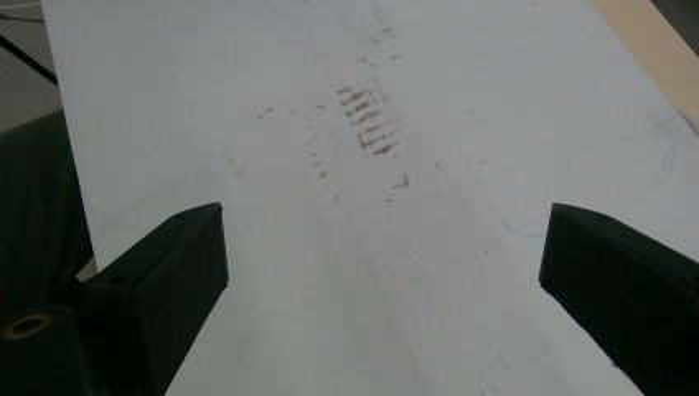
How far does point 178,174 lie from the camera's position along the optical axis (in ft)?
0.96

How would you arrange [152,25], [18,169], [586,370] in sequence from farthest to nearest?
[18,169], [152,25], [586,370]

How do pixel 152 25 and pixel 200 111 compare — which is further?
pixel 152 25

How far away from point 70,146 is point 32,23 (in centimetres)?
108.4

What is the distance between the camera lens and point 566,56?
0.34 m

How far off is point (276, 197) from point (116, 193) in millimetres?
128

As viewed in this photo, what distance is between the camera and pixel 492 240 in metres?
0.28

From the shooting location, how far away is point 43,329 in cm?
5.3

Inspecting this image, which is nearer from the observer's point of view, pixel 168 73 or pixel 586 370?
pixel 586 370

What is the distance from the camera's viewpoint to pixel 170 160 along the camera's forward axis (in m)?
0.29

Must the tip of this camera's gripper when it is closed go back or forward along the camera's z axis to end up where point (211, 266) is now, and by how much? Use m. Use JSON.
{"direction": "back", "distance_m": 0.025}

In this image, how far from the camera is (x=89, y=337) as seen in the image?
0.06 meters

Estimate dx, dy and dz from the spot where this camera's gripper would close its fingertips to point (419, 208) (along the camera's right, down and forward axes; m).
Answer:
(0.048, 0.003, 0.177)

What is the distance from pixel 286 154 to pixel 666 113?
0.35 meters

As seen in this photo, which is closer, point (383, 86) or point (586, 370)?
point (586, 370)

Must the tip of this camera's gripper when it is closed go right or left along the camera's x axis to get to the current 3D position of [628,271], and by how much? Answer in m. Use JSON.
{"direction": "right", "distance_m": 0.046}

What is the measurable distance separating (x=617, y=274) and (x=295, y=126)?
267 mm

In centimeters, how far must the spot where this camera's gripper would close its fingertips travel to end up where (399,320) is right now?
17.4

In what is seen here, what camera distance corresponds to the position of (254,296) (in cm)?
26.5

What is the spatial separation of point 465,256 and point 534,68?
0.640 ft

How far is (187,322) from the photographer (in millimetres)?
75

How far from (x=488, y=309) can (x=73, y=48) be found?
0.42 metres

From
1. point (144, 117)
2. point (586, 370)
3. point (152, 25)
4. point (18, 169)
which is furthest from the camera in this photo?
point (18, 169)

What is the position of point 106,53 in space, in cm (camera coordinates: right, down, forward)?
(-22.2, -13.1, 32.5)

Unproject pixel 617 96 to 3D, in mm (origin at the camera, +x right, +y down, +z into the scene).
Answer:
(248, -93, 329)

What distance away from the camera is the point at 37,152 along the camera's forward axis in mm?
412

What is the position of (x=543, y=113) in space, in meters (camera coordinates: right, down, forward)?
(0.175, -0.076, 0.320)
